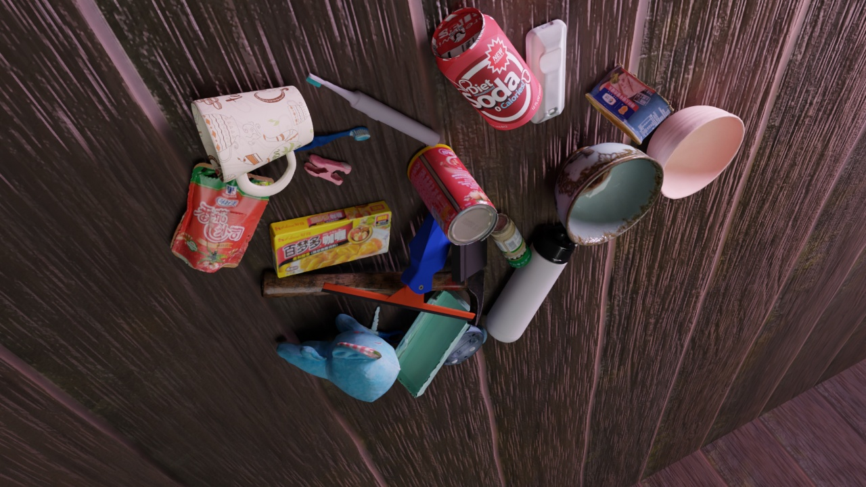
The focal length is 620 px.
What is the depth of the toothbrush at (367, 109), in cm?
69.1
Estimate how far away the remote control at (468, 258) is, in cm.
85.1
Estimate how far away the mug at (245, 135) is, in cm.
62.6
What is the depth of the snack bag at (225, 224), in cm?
68.8
